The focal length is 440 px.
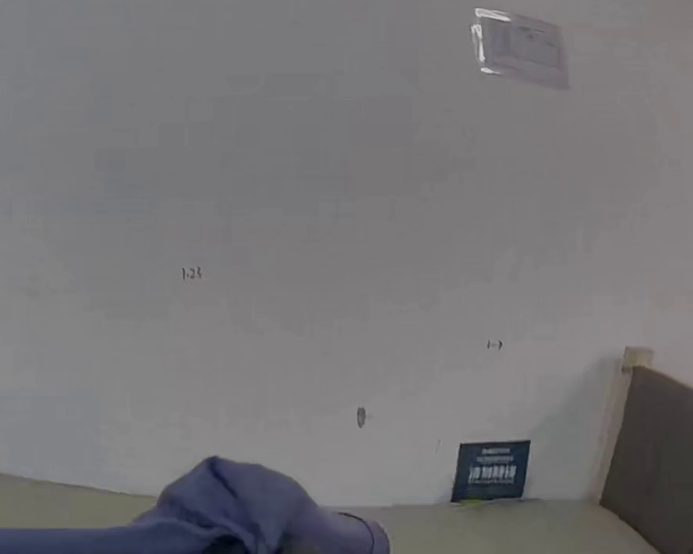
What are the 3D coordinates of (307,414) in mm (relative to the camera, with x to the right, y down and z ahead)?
(-74, 271, 843)

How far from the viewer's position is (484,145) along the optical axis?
2.808 ft

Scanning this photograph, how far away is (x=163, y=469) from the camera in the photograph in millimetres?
809

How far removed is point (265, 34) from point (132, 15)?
0.933 ft

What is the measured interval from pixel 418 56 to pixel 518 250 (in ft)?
1.42

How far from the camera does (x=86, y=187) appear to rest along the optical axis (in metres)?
0.77

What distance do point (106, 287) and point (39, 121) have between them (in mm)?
396

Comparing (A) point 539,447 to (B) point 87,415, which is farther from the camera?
(A) point 539,447

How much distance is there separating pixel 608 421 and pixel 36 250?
51.48 inches

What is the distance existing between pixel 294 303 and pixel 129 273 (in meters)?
0.33

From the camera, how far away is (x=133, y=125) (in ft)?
2.53

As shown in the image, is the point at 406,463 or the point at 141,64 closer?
the point at 141,64

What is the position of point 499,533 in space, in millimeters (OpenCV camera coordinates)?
(311, 469, 723)

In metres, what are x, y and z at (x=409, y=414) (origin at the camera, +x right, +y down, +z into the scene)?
(0.134, 0.273, 0.867)

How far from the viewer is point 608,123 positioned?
88.5 centimetres

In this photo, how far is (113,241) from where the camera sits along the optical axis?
0.78 metres

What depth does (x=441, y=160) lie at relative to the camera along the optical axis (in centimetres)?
84.7

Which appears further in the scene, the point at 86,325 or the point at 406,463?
the point at 406,463

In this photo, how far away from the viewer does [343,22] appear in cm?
80.7

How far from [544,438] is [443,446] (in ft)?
0.81

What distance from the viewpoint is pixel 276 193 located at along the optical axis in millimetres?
814
